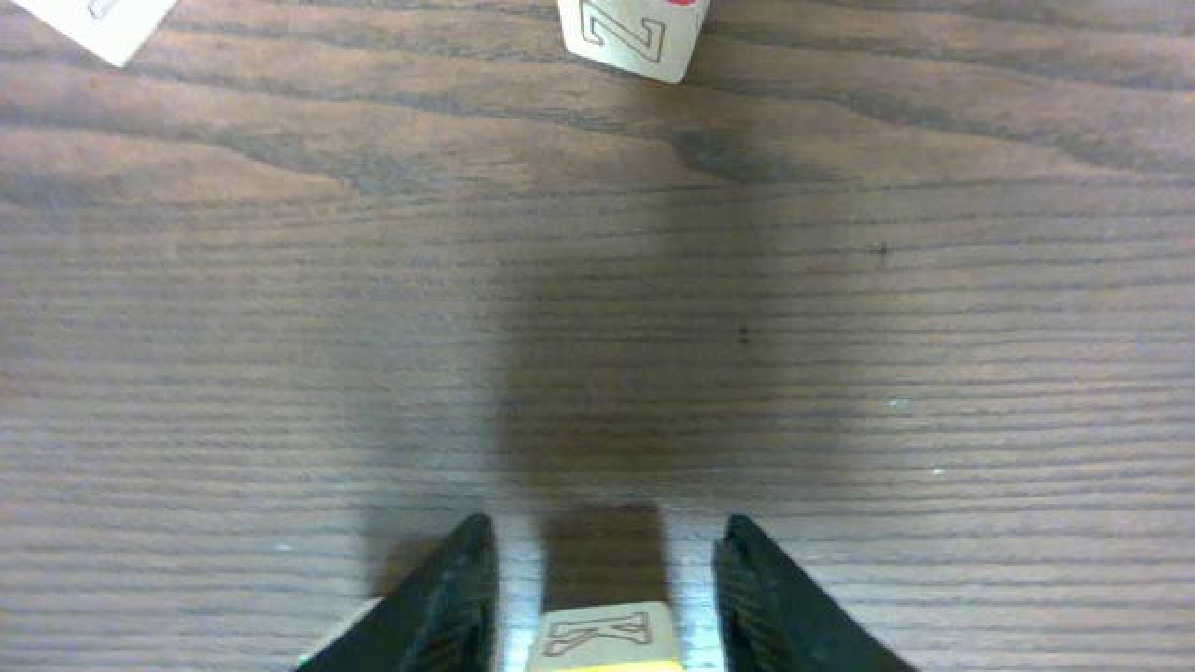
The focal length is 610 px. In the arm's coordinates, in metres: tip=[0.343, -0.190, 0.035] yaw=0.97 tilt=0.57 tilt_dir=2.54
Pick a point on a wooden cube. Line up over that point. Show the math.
Wooden cube: pixel (611, 637)
Where the gripper would land: (597, 505)
Gap right in the picture ≈ 0.003 m
Gap up in the picture ≈ -0.022 m
Picture right, in the arm's axes = (cos(yaw), sin(yaw)) = (cos(0.97), sin(0.97)) = (0.565, 0.825)
Picture up, in the arm's axes = (-sin(yaw), cos(yaw)) = (-0.825, 0.565)
Move = gap right × picture right + gap up × picture up = 0.003 × (0.565, 0.825) + (-0.022) × (-0.825, 0.565) = (0.020, -0.010) m
New position = tip + move = (0.343, -0.190) + (0.020, -0.010) = (0.363, -0.200) m
Length of the move = √(0.020² + (-0.010)²) = 0.022 m
Already lined up (within 0.02 m)? 0.022 ≥ 0.02, so no
